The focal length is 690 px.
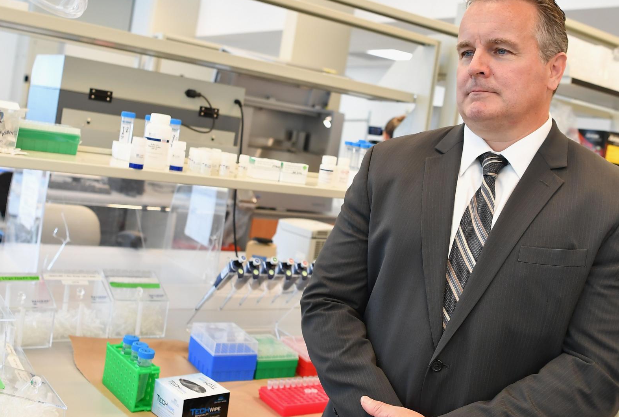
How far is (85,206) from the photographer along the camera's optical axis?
2.93 meters

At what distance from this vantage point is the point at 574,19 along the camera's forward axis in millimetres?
5497

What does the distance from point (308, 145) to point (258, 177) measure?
388 centimetres

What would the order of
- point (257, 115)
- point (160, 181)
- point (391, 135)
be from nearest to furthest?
1. point (160, 181)
2. point (391, 135)
3. point (257, 115)

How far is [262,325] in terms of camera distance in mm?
2423

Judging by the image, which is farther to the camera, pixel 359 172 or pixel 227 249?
pixel 227 249

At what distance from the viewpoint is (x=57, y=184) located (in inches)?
105

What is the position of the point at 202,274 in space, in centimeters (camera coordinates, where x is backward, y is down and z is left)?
(-276, 25, 41)

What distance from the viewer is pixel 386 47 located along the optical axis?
8729mm

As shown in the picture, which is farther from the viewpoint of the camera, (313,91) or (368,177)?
(313,91)

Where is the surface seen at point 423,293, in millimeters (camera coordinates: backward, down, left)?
(-1332, 163, -220)

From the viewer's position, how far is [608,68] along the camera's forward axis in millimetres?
3187

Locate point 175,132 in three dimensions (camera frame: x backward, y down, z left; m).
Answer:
(-1.94, -0.21, 0.37)

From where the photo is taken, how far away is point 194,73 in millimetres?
7627

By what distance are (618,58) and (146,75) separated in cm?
222

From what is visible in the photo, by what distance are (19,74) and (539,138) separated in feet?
28.8

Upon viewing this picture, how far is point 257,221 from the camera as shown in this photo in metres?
5.45

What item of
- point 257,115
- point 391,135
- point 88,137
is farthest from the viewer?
point 257,115

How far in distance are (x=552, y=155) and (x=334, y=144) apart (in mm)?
4752

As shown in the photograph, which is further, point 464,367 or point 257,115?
point 257,115

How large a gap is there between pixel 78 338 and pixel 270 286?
1.93 feet

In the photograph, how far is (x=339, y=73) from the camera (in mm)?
6829

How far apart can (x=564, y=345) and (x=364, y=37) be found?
23.3ft
